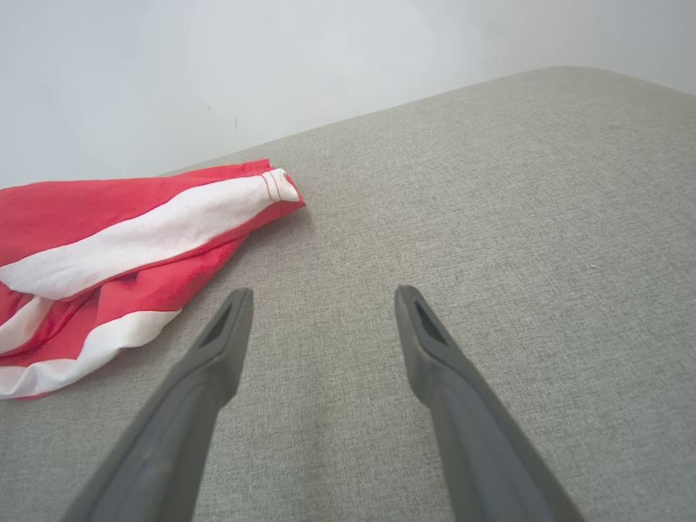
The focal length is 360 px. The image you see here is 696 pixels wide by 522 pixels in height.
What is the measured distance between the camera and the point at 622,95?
0.327 m

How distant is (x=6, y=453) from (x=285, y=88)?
57.4 cm

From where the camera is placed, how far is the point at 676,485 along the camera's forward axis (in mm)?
117

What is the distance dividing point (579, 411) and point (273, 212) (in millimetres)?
195

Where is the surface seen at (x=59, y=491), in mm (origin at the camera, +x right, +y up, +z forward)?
(-143, -114, 156)

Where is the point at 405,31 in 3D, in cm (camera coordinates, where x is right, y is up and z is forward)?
(8.7, 34.8, 56.0)

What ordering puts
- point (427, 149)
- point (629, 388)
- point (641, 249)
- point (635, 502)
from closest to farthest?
point (635, 502) < point (629, 388) < point (641, 249) < point (427, 149)

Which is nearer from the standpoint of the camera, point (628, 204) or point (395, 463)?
point (395, 463)

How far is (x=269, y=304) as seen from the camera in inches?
8.19

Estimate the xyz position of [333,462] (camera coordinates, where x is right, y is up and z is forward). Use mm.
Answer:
(-6, -86, 143)

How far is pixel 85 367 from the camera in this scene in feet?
0.591

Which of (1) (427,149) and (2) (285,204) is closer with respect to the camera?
(2) (285,204)

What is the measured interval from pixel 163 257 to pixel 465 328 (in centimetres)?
18.5

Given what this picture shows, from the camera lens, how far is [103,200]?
235 millimetres

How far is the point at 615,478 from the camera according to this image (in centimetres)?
12.1

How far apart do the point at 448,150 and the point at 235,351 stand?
0.262 meters

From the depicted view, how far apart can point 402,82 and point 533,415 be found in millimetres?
580

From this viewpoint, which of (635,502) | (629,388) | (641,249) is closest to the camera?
(635,502)

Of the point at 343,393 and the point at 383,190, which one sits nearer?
the point at 343,393

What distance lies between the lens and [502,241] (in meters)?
0.207

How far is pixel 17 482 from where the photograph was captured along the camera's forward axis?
0.163 m

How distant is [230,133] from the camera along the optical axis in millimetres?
619

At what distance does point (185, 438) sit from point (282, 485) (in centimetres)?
10.0
